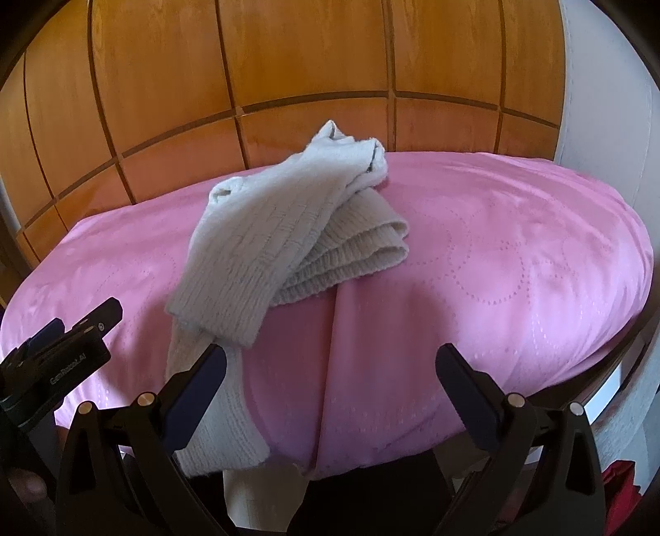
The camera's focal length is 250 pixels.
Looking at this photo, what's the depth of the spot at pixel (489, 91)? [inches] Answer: 15.7
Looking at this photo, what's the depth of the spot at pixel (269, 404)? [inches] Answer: 5.6
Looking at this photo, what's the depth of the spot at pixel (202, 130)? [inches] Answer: 16.7
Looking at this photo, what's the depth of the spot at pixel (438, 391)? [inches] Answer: 5.4
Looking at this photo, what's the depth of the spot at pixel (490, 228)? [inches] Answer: 9.6
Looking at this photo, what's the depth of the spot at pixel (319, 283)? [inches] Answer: 7.4
